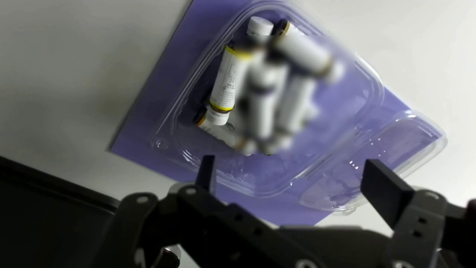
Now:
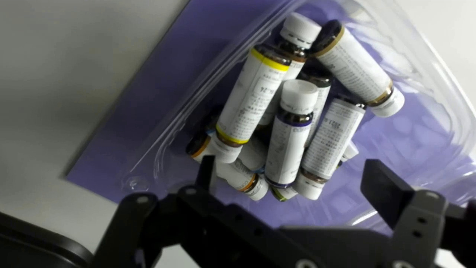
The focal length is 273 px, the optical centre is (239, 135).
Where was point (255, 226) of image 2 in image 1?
on the gripper
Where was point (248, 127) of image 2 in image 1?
[230, 98]
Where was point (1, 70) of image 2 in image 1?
[63, 76]
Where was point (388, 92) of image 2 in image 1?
[328, 66]
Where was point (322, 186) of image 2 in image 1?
[293, 139]
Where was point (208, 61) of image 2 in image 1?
[201, 56]
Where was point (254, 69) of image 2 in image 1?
[228, 59]
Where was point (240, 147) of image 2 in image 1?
[228, 113]
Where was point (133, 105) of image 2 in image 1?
[152, 92]
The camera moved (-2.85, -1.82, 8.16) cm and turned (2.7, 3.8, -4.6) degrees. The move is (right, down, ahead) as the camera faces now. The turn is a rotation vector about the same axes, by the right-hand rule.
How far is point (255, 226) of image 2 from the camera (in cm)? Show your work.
Match in image 1: it moves with the camera, so can't triangulate
Depth ≈ 8.8 cm
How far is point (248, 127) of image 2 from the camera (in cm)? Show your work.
Match in image 1: (230, 98)
Lens distortion: small
Corrected for the turn = (230, 98) rotated by (-2.7, -3.8, 4.6) degrees = (214, 110)
Parallax in x = 214 - 248 = -34 px
Pixels from centre = 214 - 239 = -25 px
Depth = (focal length · move right - pixels from centre · move ahead) / parallax = (273 · (-2.85) - (-25) · 8.16) / (-34) = (-778.05 - (-204)) / (-34) = -574.05 / (-34) = 16.9 cm
